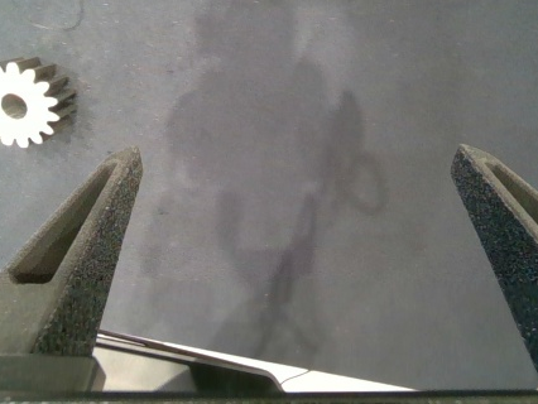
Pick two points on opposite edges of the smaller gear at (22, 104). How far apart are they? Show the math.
True span: about 4.6 cm
Opposite edges: (13, 59), (30, 139)
Span in the image = sqrt((30 - 13)^2 + (139 - 59)^2) = 82 px
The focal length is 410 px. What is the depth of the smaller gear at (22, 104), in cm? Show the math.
Depth = focal length * true span / span in the image = 410 * 4.6 / 82 = 23.0 cm
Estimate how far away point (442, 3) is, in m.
0.253
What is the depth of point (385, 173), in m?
0.296
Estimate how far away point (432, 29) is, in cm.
25.9
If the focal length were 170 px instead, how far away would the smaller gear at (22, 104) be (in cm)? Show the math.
Depth = focal length * true span / span in the image = 170 * 4.6 / 82 = 9.5 cm
